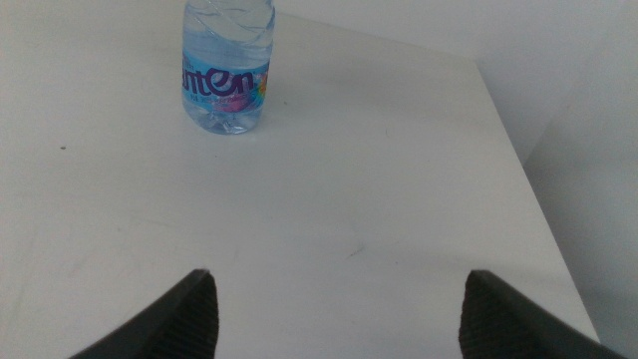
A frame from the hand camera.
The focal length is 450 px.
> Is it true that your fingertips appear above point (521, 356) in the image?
yes
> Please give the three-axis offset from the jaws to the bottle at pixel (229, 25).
0.071 m left, 0.062 m up and 0.237 m forward
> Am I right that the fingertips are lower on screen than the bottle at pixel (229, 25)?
yes
